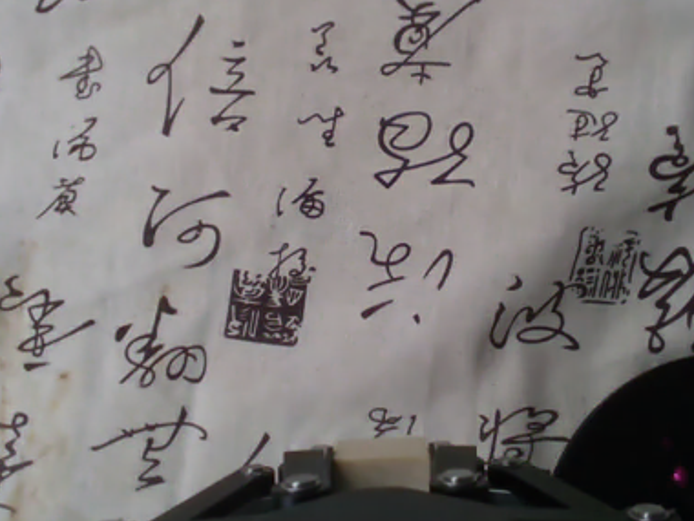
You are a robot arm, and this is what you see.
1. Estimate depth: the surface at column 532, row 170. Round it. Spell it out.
thirteen inches
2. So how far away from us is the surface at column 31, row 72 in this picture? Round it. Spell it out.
fourteen inches
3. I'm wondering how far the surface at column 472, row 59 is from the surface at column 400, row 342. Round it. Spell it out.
five inches
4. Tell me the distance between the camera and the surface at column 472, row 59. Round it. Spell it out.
thirteen inches
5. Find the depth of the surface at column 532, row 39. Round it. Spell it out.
thirteen inches
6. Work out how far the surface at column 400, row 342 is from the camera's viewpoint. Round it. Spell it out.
thirteen inches
